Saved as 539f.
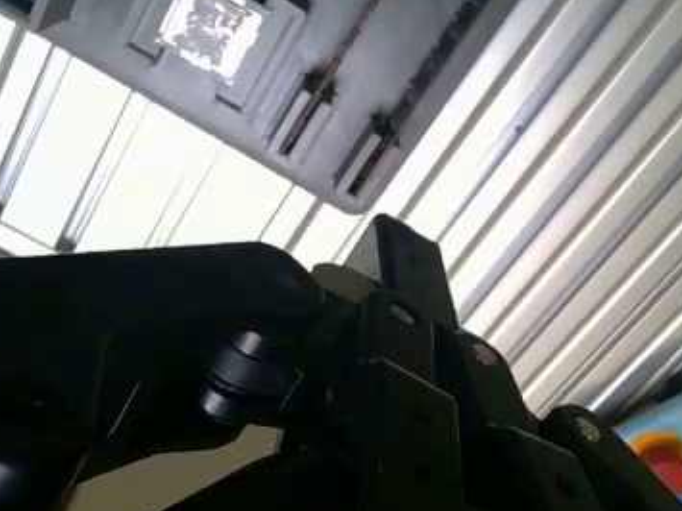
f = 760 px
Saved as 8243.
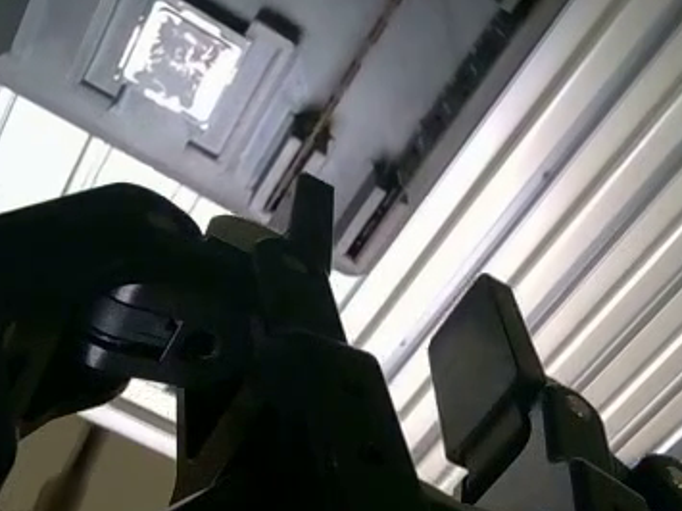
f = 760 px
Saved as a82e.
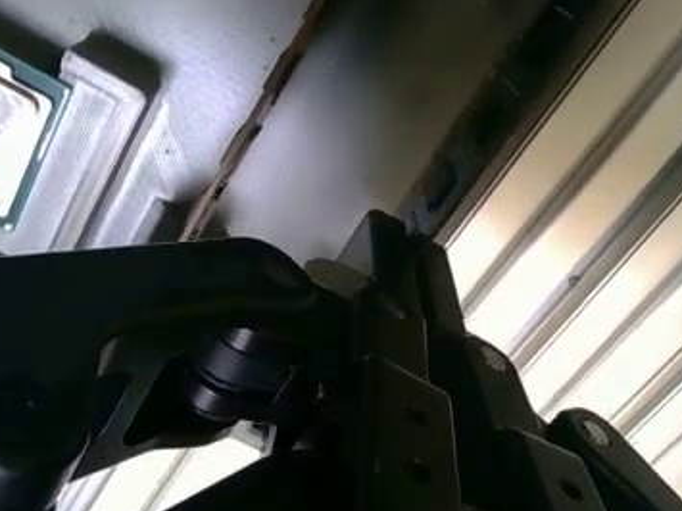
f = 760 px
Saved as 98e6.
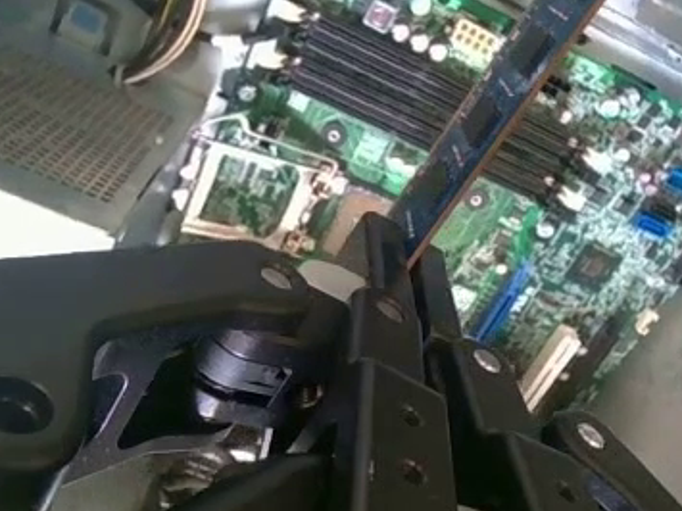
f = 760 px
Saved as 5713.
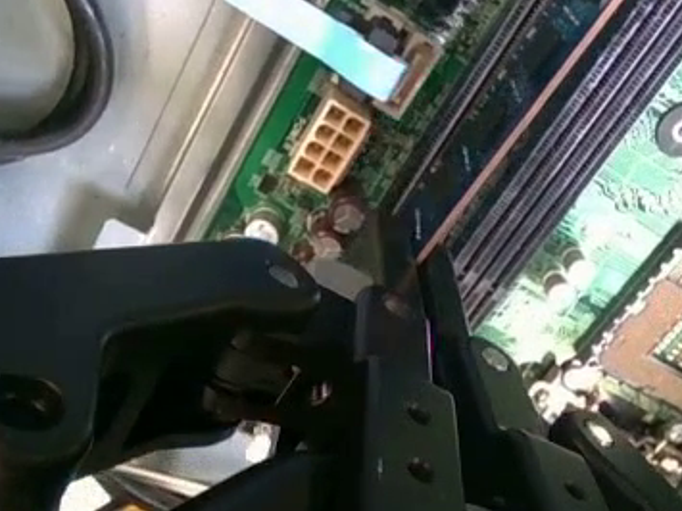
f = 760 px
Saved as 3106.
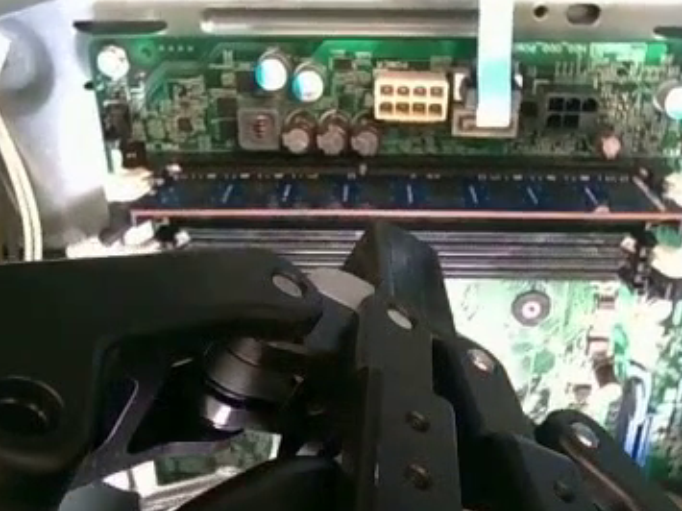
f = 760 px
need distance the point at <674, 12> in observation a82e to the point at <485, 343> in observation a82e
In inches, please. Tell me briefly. It's about 3.6 inches.
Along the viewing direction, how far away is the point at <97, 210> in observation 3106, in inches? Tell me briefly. Its depth is about 9.2 inches.
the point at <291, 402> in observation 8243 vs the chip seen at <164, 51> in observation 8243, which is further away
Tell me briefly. Looks like the chip seen at <164, 51> in observation 8243.
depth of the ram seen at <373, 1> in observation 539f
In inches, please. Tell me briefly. 13.0 inches.
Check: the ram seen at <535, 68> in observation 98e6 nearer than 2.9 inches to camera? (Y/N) N
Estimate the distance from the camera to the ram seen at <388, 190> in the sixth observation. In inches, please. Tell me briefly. The depth is 7.6 inches.
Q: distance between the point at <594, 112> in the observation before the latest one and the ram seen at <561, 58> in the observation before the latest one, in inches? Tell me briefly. 0.8 inches or so.
